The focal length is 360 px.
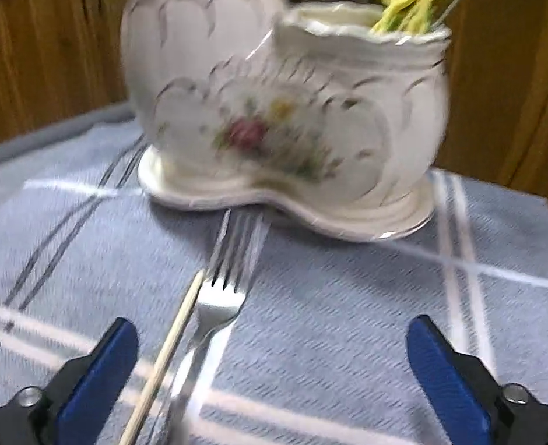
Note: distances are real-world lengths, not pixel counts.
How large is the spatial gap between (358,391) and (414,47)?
14.4cm

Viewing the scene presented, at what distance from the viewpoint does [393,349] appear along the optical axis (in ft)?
0.500

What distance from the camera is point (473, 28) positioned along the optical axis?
33.6 centimetres

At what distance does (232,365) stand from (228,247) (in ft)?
0.238

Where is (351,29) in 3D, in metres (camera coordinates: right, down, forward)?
(0.030, -0.075, 0.122)

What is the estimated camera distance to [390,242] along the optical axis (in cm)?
20.4

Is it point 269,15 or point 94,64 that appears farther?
point 94,64

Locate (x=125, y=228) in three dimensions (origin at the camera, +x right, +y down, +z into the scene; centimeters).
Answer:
(-9.4, 0.4, 21.3)

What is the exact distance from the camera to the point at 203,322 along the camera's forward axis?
0.541 ft

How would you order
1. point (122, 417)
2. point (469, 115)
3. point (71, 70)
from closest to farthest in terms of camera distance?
point (122, 417)
point (469, 115)
point (71, 70)

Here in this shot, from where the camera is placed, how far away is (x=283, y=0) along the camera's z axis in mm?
154

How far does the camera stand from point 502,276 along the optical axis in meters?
0.181

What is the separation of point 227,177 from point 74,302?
11.0cm

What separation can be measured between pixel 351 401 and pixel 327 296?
5.7 cm

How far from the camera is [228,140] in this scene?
173 mm

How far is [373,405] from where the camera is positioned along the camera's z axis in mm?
132

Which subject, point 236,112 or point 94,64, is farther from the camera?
point 94,64
